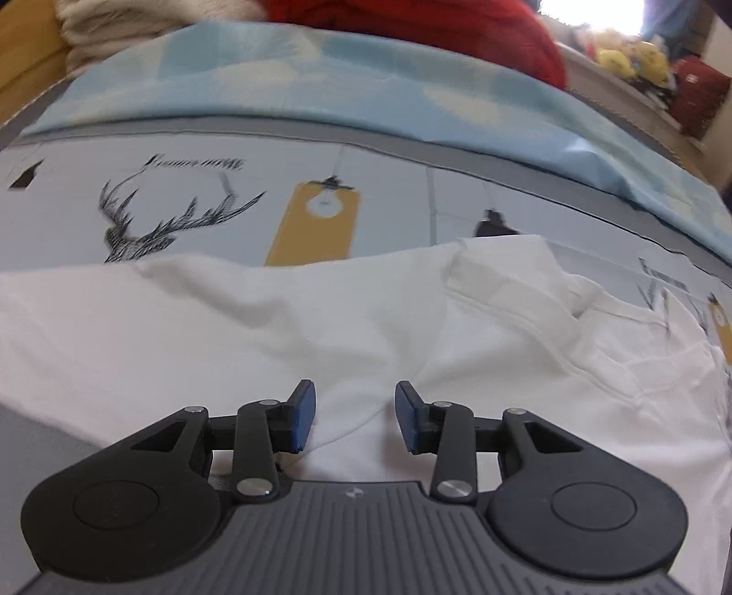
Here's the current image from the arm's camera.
Q: Say whether pixel (188, 121) sits closer to the lens than pixel (496, 346) does. True or false?
A: False
Q: Say whether pixel (369, 460) sits closer to the lens than pixel (460, 290) does. True or false?
A: True
Q: Say whether pixel (393, 372) sits closer to the lens than pixel (492, 110) does. True or false?
A: True
Q: Depth reading at pixel (598, 140)? I need it in millimetres.
A: Its depth is about 464 mm.
Q: Distance from pixel (598, 140) to pixel (460, 290)? I need it in millimetres.
A: The distance is about 524 mm.
